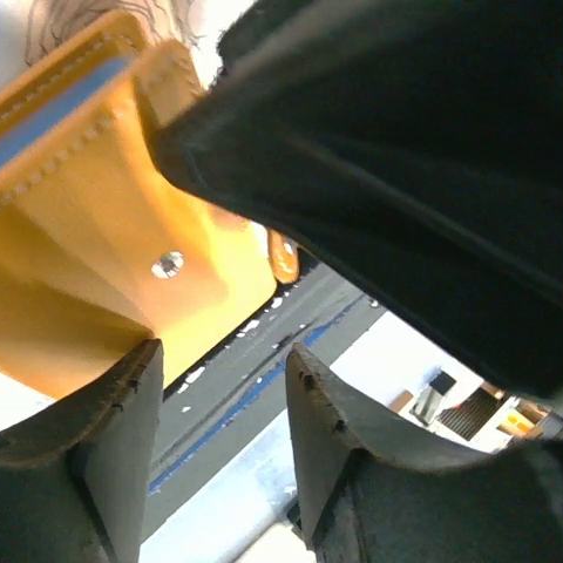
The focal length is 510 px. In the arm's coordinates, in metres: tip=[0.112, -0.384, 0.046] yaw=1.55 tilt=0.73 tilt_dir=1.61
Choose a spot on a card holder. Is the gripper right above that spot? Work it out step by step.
Card holder: at (24, 241)
Spot straight below the gripper: (196, 326)
Offset right in the picture: about -0.038 m
Offset up in the picture: about 0.060 m
Picture right, in the arm's axes = (cos(yaw), sin(yaw)) = (cos(1.55), sin(1.55)) = (0.021, 1.000)
Picture up, in the arm's axes = (-sin(yaw), cos(yaw)) = (-1.000, 0.021)
Move = offset right * picture right + offset up * picture up = -0.038 * (0.021, 1.000) + 0.060 * (-1.000, 0.021) = (-0.061, -0.037) m
Target = tip + move = (0.112, -0.384) + (-0.061, -0.037) = (0.051, -0.421) m
Distance to move = sqrt((-0.061)^2 + (-0.037)^2) = 0.071 m
Lined up (within 0.02 m)? 0.071 >= 0.02, so no
